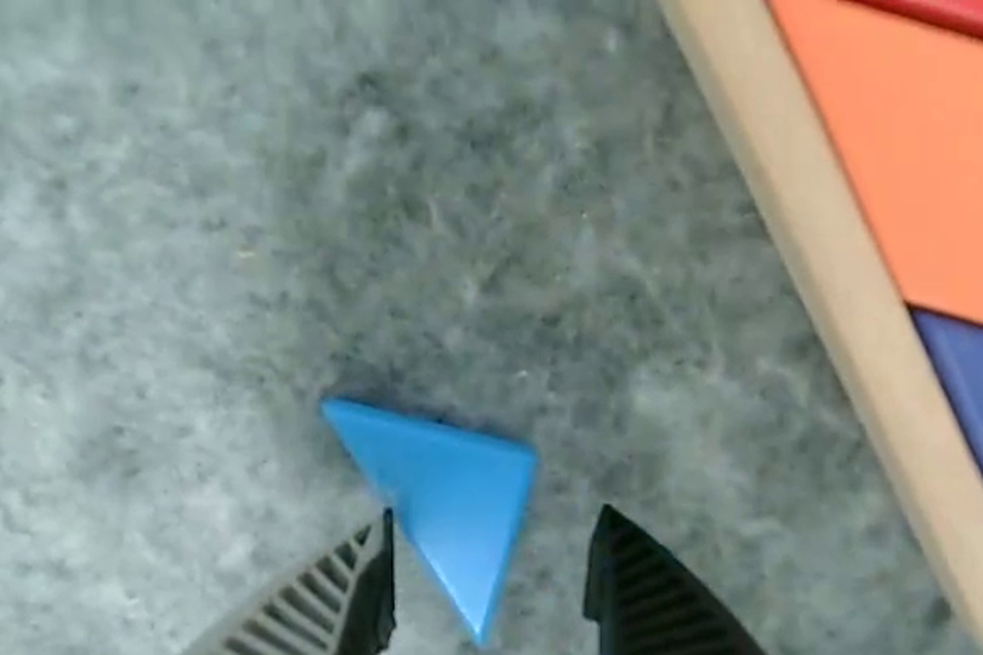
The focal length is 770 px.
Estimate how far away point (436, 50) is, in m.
0.11
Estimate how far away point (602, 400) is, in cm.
12.3
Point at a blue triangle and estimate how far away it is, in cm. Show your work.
Position in the image: (446, 501)
Endpoints: (402, 524), (522, 443)
Size in pixels = √((522 − 402)² + (524 − 443)²) = 145 px
Physical size ≈ 2.3 cm
Depth = focal length × physical size / size in pixels = 770 × 2.3 / 145 = 12.2 cm
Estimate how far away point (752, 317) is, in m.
0.12
